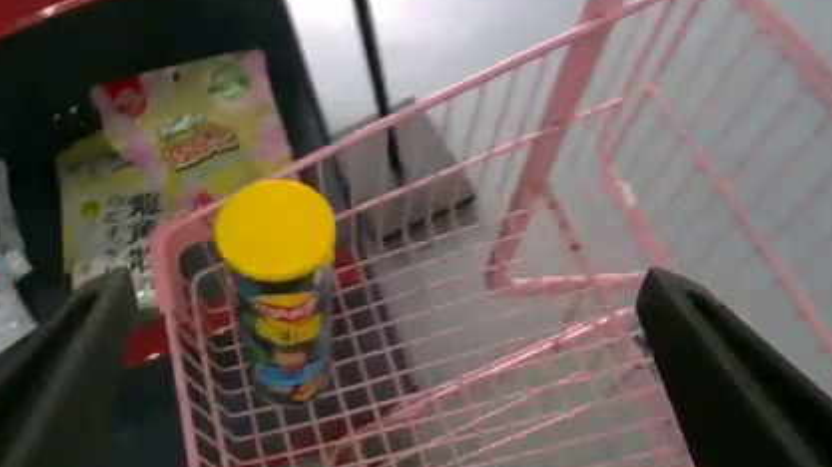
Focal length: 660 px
Q1. Ignore everything else; how wide is the yellow lid?
Options: 68 mm | 312 mm | 146 mm
A1. 68 mm

Q2. How far away does the yellow lid sit from the point where this was shot?
Options: 384 mm | 595 mm
A2. 384 mm

